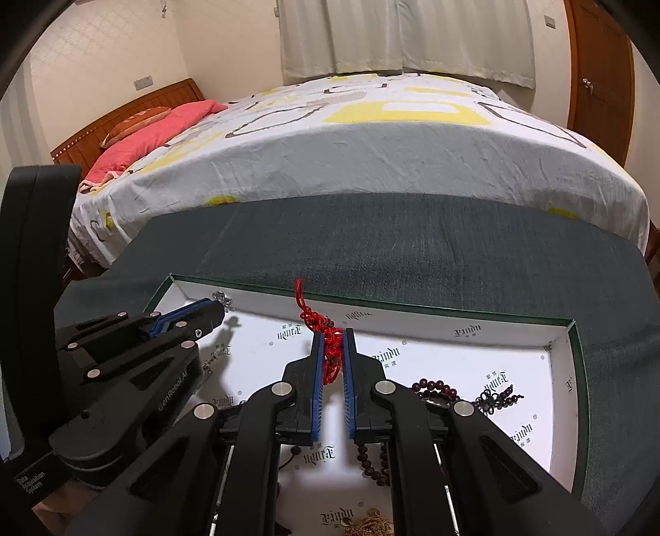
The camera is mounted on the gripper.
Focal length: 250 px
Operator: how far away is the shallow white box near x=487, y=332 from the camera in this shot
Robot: 13.8 cm.
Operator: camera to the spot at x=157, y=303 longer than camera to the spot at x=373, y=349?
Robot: Yes.
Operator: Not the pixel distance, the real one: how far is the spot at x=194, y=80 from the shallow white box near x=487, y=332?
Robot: 243.5 cm.
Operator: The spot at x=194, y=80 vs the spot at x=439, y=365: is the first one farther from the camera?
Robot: Yes.
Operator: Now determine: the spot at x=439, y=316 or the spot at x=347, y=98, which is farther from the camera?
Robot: The spot at x=347, y=98.
